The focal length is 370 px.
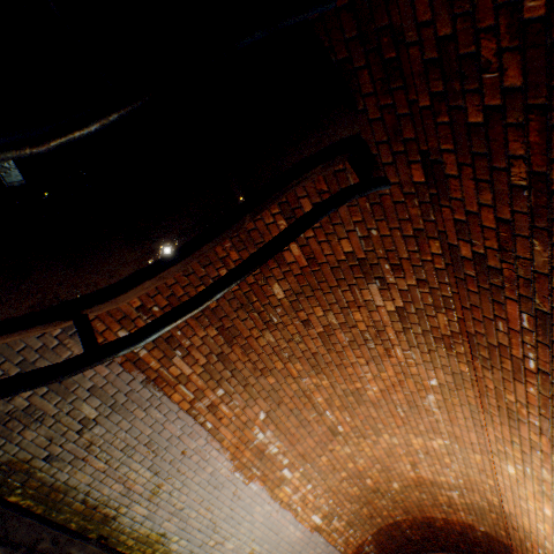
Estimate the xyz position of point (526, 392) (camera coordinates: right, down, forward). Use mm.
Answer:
(1938, 897, 2875)

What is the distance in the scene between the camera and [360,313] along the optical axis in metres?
3.77

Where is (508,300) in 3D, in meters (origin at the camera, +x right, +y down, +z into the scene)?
(1.48, 0.15, 2.35)

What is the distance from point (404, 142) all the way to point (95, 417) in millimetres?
3710

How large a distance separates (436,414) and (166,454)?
331 centimetres

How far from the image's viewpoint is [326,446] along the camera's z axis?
18.3 ft

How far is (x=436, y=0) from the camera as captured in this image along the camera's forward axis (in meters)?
1.50

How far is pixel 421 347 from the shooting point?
3.78 meters

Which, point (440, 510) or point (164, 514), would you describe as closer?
point (164, 514)

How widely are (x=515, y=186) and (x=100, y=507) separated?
490 centimetres

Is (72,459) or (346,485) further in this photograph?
(346,485)

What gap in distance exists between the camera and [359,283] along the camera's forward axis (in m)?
3.47

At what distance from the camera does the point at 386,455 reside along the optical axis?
19.4 feet

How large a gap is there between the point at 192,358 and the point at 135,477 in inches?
61.9

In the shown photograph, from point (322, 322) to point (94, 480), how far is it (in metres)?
2.95

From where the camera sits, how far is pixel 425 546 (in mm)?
8651

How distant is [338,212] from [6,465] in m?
3.77

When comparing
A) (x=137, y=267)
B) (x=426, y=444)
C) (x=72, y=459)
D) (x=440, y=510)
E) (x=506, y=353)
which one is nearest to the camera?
(x=137, y=267)

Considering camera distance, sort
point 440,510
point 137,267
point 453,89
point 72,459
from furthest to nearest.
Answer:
point 440,510 > point 72,459 > point 137,267 > point 453,89

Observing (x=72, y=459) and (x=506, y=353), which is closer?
(x=506, y=353)

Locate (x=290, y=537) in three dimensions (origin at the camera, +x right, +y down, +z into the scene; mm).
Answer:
(227, 4342, 6266)

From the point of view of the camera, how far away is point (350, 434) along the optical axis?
5506 millimetres

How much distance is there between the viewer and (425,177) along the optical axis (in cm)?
235
